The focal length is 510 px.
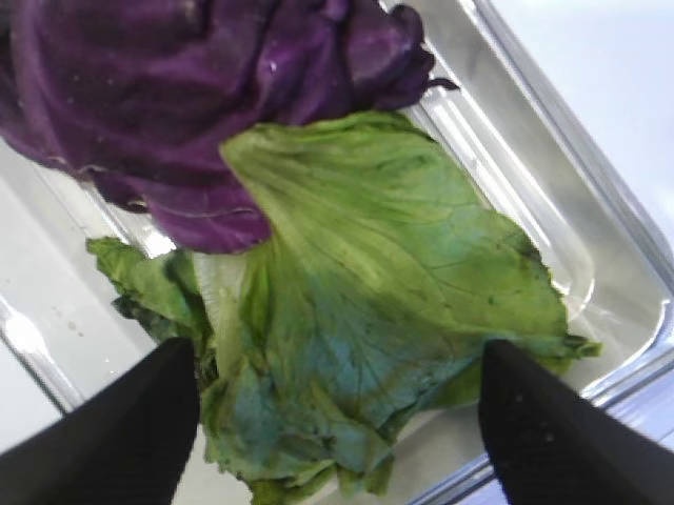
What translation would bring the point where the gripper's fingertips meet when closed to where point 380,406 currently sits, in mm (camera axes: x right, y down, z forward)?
(11, 13, 19)

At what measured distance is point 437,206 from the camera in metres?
0.139

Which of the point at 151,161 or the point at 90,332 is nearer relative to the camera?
the point at 151,161

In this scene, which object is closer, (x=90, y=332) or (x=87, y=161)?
(x=87, y=161)

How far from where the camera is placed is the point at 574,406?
3.44 inches

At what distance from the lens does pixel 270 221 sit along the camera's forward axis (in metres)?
0.130

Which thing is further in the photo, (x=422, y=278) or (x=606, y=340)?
(x=606, y=340)

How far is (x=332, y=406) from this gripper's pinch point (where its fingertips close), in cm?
1.6

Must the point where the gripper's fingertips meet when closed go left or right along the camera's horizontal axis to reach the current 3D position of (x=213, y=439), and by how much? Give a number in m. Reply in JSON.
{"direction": "left", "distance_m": 0.034}

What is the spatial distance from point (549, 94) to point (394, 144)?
57 millimetres

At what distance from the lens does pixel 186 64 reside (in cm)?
12.1

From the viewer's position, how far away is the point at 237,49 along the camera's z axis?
0.120m

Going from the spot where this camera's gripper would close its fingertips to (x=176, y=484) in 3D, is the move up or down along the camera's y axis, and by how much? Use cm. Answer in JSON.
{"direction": "down", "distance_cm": 1.9}

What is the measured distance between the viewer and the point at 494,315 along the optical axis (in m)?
0.136

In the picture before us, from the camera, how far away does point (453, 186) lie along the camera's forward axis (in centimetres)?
14.0

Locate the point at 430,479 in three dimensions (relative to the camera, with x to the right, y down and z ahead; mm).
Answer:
(30, 80, 170)

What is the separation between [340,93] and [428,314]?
6.1 cm

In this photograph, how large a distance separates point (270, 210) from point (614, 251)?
11.3 cm

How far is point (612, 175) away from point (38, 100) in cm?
16.4

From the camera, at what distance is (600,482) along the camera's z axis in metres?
0.069

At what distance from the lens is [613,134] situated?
165 millimetres

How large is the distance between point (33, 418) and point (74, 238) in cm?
6.7

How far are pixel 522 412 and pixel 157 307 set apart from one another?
102 millimetres

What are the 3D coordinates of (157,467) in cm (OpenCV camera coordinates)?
(-3.4, 4.3, 9.7)

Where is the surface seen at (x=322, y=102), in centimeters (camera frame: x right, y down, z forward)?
(-0.4, -3.3, 12.8)
